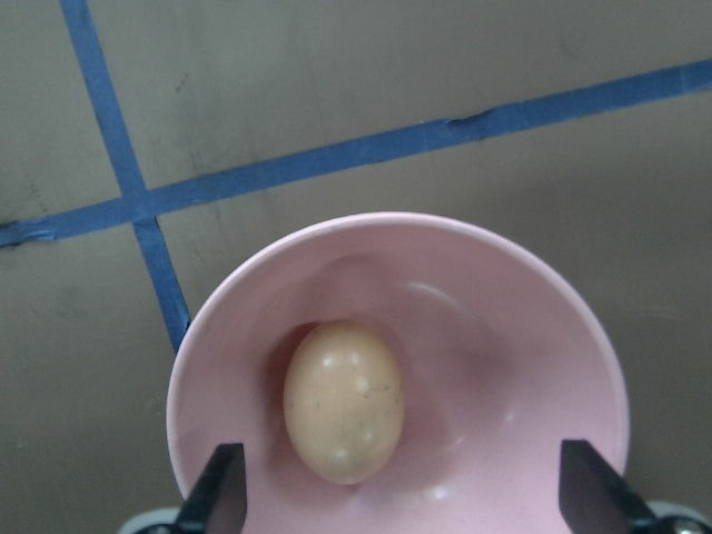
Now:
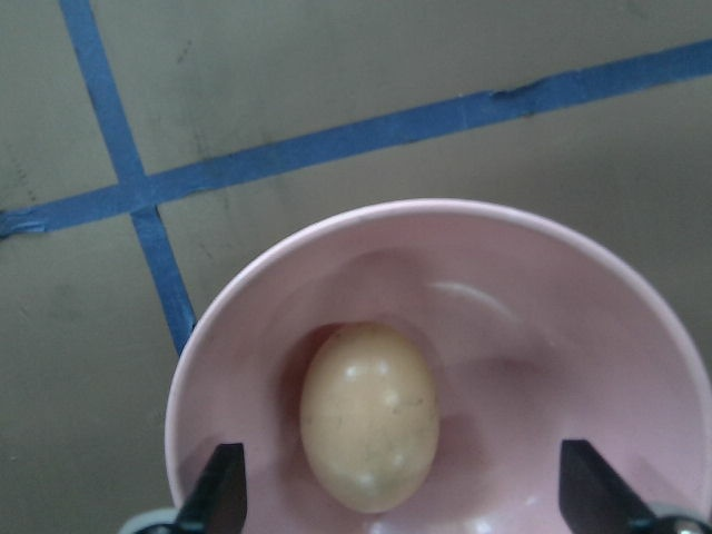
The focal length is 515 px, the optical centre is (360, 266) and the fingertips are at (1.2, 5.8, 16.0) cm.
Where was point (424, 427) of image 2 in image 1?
[391, 409]
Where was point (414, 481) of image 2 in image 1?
[383, 455]
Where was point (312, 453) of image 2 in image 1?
[294, 433]
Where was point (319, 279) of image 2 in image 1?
[299, 281]
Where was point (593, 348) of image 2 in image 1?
[534, 342]
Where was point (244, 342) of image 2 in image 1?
[235, 335]
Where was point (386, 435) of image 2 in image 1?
[358, 416]
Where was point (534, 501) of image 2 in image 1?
[486, 472]
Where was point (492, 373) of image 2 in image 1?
[450, 362]
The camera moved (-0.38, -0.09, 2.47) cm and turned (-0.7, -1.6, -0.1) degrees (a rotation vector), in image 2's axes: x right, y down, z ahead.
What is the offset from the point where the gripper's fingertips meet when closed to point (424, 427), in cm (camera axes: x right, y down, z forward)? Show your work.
Same point in image 1: (391, 409)
Lens distortion: small
Corrected for the turn = (391, 409) rotated by (0.7, 1.6, 0.1) degrees = (405, 403)
Parallax in y = 403 - 427 = -24 px
Pixels from centre = 403 - 266 = 137 px
Depth = (focal length * move down - pixels from centre * move ahead) / parallax = (515 * (-0.09) - 137 * 2.47) / (-24) = (-46.35 - 338.39) / (-24) = -384.74 / (-24) = 16.0 cm
Right of the camera = (x - centre x) * depth / focal length = (424 - 360) * 16.0 / 515 = 2.0 cm
Down from the camera = (y - centre y) * depth / focal length = (427 - 266) * 16.0 / 515 = 5.0 cm
From the fingertips = (right, down, depth) - fingertips = (2.0, 5.0, 16.0) - (1.2, 5.8, 16.0) = (0.8, -0.8, 0.0) cm
Between the fingers? yes
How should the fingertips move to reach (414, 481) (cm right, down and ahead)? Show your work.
Same point in image 1: (383, 455)
Lens distortion: small
Corrected for the turn = (383, 455) rotated by (0.7, 1.6, 0.1) degrees = (397, 448)
Parallax in y = 448 - 481 = -33 px
Pixels from centre = 448 - 266 = 182 px
Depth = (focal length * move down - pixels from centre * move ahead) / parallax = (515 * (-0.09) - 182 * 2.47) / (-33) = (-46.35 - 449.54) / (-33) = -495.89 / (-33) = 15.0 cm
Right of the camera = (x - centre x) * depth / focal length = (414 - 360) * 15.0 / 515 = 1.6 cm
Down from the camera = (y - centre y) * depth / focal length = (481 - 266) * 15.0 / 515 = 6.3 cm
From the fingertips = (right, down, depth) - fingertips = (1.6, 6.3, 15.0) - (1.2, 5.8, 16.0) = (0.4, 0.5, -1.0) cm
Between the fingers? yes
